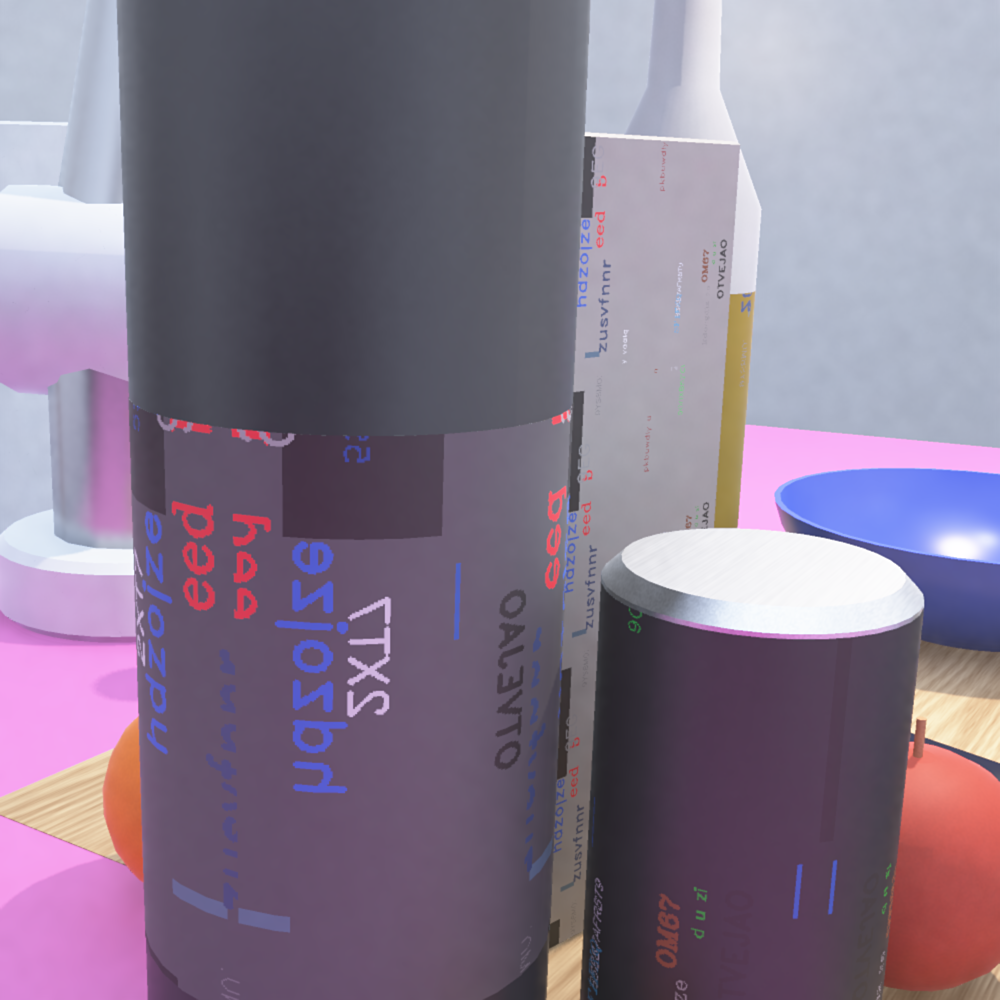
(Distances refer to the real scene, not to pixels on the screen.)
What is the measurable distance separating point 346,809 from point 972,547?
1.746 ft

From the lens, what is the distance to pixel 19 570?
59.0 centimetres

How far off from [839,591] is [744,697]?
3.0cm

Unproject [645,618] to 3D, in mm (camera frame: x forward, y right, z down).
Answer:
(270, 28, 23)

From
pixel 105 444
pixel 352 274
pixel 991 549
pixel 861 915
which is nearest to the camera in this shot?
pixel 352 274

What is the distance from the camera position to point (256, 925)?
0.261m

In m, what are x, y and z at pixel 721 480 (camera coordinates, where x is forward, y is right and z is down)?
(0.625, 0.100, -0.009)

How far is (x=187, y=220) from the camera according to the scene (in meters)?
0.237

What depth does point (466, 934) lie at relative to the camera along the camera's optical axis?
269mm

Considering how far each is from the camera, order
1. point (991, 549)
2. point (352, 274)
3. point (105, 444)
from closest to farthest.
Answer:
point (352, 274) → point (105, 444) → point (991, 549)

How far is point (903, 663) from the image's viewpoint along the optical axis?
10.66 inches

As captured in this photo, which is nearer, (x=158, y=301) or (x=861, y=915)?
(x=158, y=301)

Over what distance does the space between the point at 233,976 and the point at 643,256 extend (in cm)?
18.9

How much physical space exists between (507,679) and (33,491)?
201.0cm

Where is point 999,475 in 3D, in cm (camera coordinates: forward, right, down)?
(72.0, 25.9, -1.3)

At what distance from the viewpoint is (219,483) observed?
0.244 meters

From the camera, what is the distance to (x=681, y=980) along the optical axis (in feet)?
0.914

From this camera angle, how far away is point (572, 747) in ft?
1.170

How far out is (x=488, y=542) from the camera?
0.252m

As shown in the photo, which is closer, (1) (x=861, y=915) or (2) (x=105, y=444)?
(1) (x=861, y=915)

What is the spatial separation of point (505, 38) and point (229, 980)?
18.1 centimetres

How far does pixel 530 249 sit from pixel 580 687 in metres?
0.143
